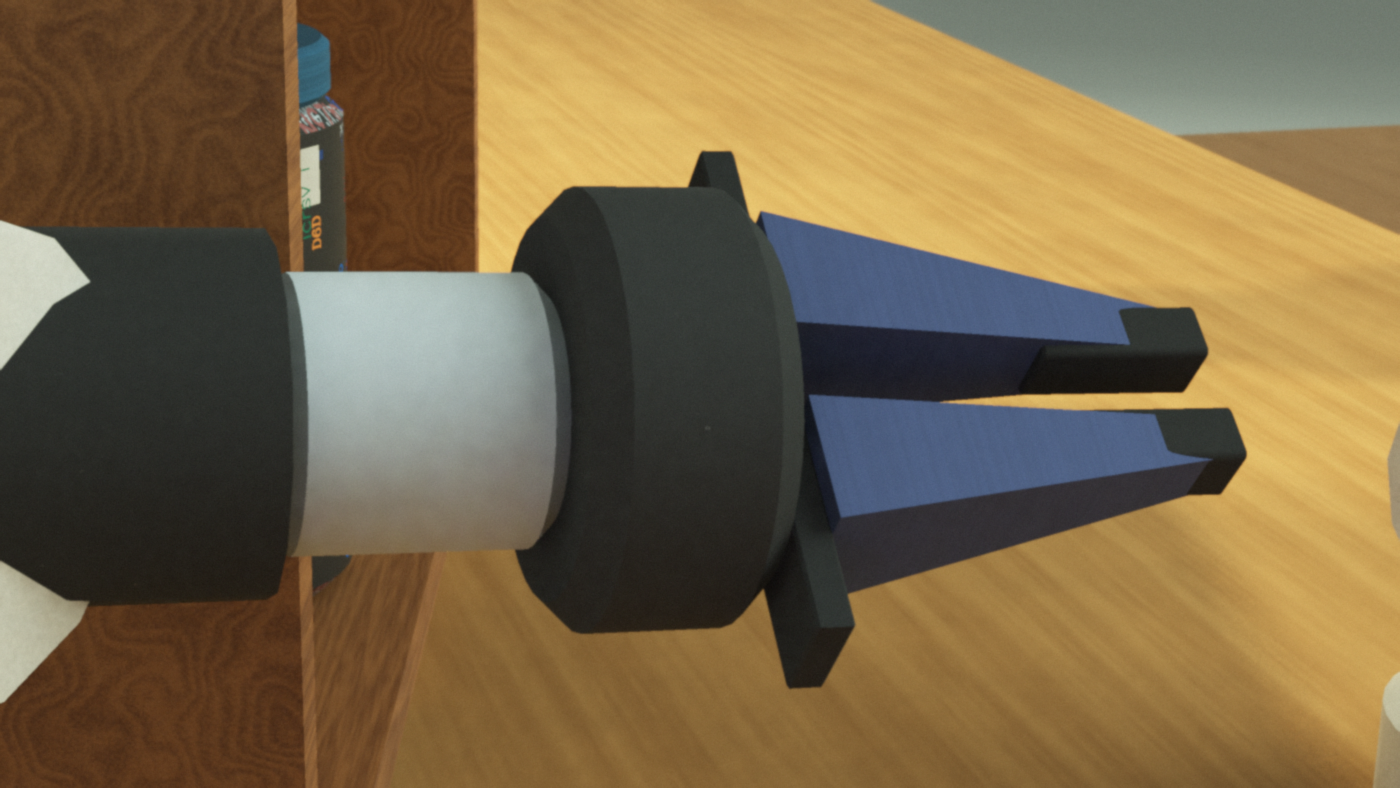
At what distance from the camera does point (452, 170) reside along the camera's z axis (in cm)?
82.3

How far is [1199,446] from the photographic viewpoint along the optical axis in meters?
0.405

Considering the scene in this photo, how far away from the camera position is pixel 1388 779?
57.9cm

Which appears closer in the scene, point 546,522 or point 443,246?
point 546,522

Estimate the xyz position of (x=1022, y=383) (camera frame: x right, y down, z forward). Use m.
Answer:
(0.052, -0.002, 0.417)

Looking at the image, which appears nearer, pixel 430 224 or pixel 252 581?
pixel 252 581

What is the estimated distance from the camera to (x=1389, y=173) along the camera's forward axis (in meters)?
5.391

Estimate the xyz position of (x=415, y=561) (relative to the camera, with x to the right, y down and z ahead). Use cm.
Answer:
(-7.8, 4.6, 70.3)

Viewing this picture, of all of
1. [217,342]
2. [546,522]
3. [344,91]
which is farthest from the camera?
[344,91]

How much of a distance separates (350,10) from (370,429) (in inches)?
18.58

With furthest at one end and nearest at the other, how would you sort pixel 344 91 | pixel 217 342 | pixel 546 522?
pixel 344 91 > pixel 546 522 > pixel 217 342

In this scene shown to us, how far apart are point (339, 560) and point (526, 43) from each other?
3.059 feet

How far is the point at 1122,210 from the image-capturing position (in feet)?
3.877

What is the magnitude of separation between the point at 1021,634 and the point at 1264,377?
272 mm

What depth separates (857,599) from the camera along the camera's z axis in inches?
28.46

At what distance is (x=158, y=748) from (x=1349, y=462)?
1.638 ft

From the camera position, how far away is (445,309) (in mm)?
367

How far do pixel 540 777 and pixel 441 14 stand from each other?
29.2 cm

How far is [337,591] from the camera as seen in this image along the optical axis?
0.682 metres

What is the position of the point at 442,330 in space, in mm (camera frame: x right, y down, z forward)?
(-37, -9, 364)

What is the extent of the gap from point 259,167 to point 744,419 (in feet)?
0.362

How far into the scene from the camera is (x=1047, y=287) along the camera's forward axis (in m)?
0.416
